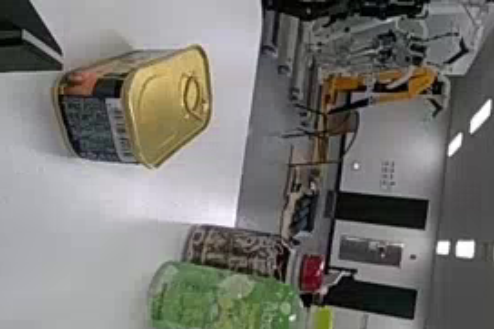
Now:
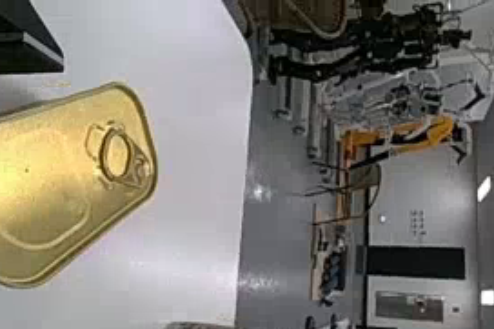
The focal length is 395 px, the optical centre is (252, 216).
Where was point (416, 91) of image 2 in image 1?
[403, 39]
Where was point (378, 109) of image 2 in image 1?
[364, 55]
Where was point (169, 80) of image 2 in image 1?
[205, 31]
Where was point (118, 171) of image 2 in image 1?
[192, 106]
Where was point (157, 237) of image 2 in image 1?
[191, 157]
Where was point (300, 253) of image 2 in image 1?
[274, 193]
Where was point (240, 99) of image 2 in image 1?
[251, 45]
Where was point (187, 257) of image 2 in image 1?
[208, 175]
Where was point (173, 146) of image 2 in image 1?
hidden
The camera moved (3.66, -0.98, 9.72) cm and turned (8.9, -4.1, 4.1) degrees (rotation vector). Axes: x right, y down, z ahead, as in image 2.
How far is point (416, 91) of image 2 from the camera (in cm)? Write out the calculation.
Match in image 1: (403, 39)
Lens distortion: small
Corrected for the turn = (403, 39) rotated by (-8.9, 4.1, -4.1) degrees = (416, 94)
Parallax in y = 94 − 91 = 3 px, too small to triangulate
Estimated depth ≈ 357.5 cm
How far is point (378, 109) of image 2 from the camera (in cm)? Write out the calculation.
Match in image 1: (364, 55)
Lens distortion: small
Corrected for the turn = (364, 55) rotated by (-8.9, 4.1, -4.1) degrees = (379, 112)
Parallax in y = 112 − 109 = 3 px, too small to triangulate
Estimated depth ≈ 387.9 cm
